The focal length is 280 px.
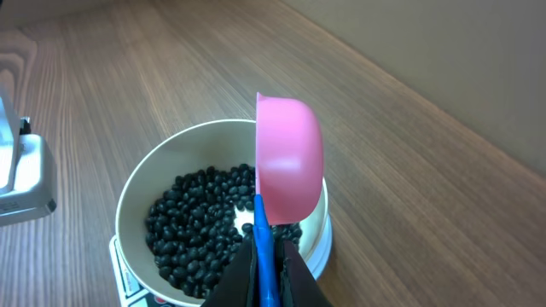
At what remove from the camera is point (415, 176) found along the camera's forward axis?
0.342 meters

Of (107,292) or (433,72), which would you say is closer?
(107,292)

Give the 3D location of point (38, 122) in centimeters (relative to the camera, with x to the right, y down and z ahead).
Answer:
(-37.8, -5.0, 44.8)

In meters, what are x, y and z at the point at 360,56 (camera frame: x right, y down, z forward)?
(0.167, -0.177, 0.509)

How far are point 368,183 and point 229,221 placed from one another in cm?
17.8

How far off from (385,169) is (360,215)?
7.6cm

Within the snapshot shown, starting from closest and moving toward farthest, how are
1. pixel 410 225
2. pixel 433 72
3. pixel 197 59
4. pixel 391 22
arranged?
pixel 410 225, pixel 433 72, pixel 391 22, pixel 197 59

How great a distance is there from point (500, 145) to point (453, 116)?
6.9cm

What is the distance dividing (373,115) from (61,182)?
44.7cm

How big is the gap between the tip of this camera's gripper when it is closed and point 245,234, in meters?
0.176

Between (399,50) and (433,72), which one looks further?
(399,50)

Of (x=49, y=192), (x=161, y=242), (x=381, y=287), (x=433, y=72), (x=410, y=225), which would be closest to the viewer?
(x=49, y=192)

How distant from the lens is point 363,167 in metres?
0.356

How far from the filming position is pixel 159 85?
488mm

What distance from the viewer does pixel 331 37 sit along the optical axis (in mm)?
558

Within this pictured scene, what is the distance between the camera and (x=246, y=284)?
6.4 cm

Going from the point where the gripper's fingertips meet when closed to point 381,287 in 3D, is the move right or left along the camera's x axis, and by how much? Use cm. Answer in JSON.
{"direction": "right", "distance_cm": 10.9}

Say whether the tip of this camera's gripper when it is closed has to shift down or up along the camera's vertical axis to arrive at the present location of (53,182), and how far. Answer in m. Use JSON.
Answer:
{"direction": "up", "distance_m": 0.019}

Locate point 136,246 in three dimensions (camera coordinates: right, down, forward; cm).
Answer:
(-10.5, 7.4, 21.8)

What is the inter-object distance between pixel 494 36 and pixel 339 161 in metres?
0.231

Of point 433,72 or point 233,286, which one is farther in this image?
point 433,72

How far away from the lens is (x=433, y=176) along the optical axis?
1.120ft

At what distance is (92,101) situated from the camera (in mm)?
471

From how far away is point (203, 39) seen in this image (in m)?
0.579

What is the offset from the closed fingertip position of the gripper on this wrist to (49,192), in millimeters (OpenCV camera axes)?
(-114, -14, 46)

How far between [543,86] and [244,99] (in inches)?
14.68

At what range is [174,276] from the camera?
0.216m
